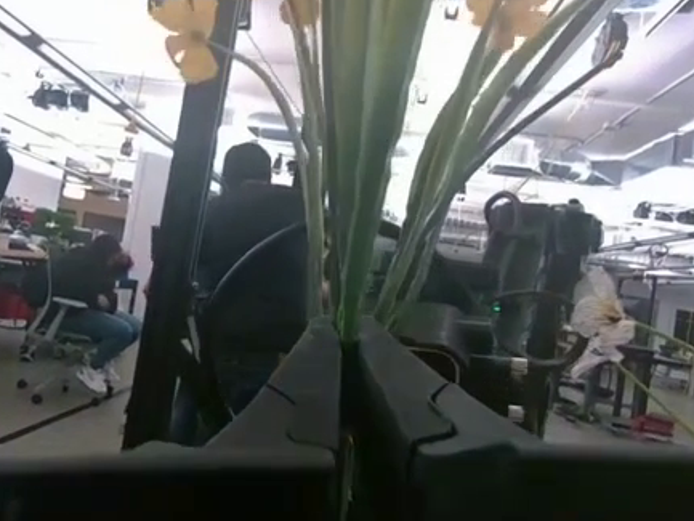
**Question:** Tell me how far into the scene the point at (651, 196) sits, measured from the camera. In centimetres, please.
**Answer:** It's about 443.7cm away.

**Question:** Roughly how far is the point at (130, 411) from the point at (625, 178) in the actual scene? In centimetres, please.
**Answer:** ~476.8cm

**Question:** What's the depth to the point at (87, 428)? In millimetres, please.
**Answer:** I'd say 2862mm.

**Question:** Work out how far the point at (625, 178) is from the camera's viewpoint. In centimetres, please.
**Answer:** Depth: 449.0cm.

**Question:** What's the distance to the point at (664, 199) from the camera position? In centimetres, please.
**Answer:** About 441.4cm.

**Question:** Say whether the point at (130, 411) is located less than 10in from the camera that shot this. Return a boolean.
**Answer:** false

